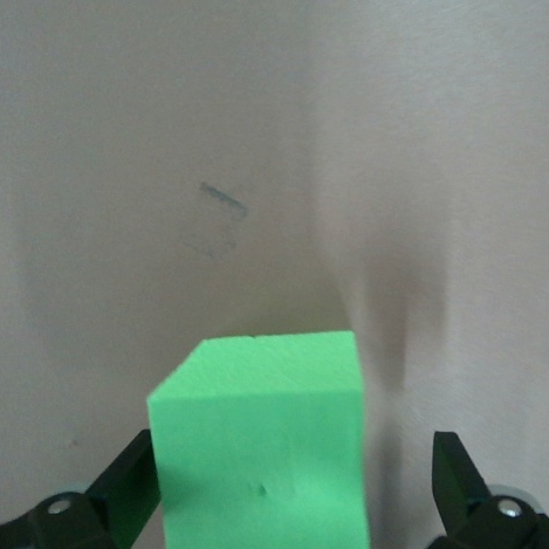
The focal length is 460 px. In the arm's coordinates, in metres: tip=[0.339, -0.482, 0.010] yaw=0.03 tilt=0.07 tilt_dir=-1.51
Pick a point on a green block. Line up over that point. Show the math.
Green block: pixel (260, 450)
Going straight down, the gripper lands at: (299, 457)
Error right in the image ≈ -0.008 m
Error up in the image ≈ 0.023 m
Image right, in the arm's axes = (cos(yaw), sin(yaw)) = (cos(0.03), sin(0.03)) = (1.000, 0.030)
Image up, in the arm's axes = (-sin(yaw), cos(yaw)) = (-0.030, 1.000)
Move = error right · image right + error up · image up = -0.008 · (1.000, 0.030) + 0.023 · (-0.030, 1.000) = (-0.009, 0.023) m
Target = tip + move = (0.339, -0.482) + (-0.009, 0.023) = (0.330, -0.459) m
Distance to move = √((-0.009)² + 0.023²) = 0.025 m
Lined up before moving (within 0.02 m)? 0.025 ≥ 0.02, so no
